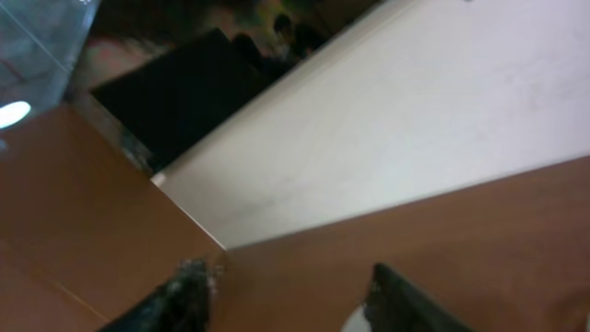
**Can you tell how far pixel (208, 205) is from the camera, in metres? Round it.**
1.04 metres

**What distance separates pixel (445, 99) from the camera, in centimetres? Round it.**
53 centimetres

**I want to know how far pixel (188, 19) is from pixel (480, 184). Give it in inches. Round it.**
131 inches

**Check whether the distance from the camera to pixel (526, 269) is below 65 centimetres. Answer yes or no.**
yes

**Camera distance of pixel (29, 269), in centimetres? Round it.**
78 centimetres

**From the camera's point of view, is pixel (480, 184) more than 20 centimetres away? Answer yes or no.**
yes

